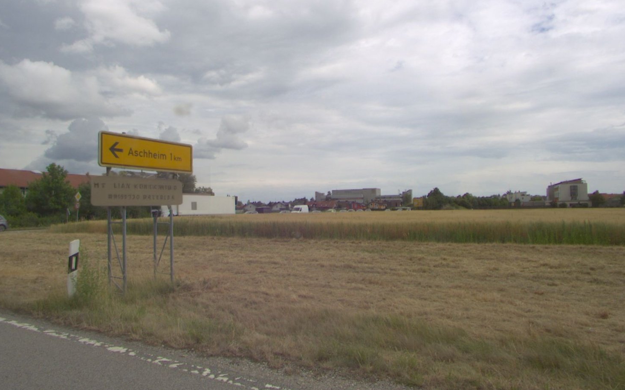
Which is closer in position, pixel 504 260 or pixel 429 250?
pixel 504 260

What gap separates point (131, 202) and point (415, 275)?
6.57 meters

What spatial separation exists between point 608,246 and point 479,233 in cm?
463

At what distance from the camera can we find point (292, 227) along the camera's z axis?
23.0 m

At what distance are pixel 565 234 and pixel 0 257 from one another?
70.0 feet

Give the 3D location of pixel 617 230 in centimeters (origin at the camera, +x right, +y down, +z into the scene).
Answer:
(1202, 134, 1742)

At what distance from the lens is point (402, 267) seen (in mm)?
11195

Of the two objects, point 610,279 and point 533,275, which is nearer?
point 610,279

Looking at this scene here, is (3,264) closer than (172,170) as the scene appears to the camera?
No

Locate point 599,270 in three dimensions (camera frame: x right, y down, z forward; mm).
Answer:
(6965, 1786, 10704)

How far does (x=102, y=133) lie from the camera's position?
7.09 meters

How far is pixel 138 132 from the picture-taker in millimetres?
8056

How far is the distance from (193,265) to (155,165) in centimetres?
478

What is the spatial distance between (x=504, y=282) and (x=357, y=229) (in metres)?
12.1

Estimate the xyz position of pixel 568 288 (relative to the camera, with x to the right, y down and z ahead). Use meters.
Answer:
(5.03, 1.78, 8.63)

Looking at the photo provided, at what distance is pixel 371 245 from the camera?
17905 millimetres

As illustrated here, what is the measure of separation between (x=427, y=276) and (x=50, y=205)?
185 feet

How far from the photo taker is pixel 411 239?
19.6 m

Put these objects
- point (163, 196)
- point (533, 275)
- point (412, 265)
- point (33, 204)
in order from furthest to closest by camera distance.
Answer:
point (33, 204) > point (412, 265) > point (533, 275) > point (163, 196)

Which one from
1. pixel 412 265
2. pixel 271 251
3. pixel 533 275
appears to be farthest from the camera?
pixel 271 251

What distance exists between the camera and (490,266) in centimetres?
1133

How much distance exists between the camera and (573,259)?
1207cm

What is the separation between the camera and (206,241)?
20.2m
